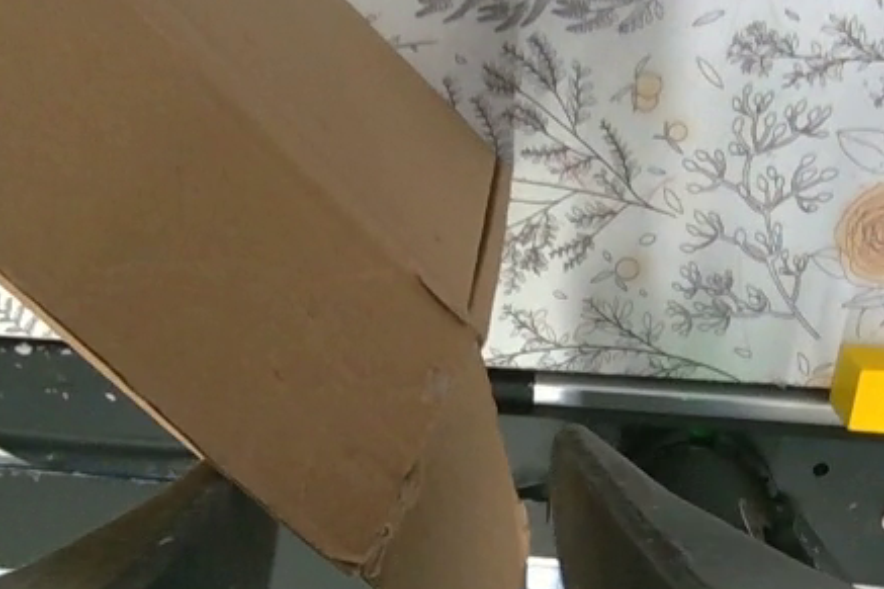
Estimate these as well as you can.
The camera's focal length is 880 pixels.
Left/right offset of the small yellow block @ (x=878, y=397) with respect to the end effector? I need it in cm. right 17.2
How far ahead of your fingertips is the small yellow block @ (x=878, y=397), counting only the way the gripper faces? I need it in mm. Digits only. 109
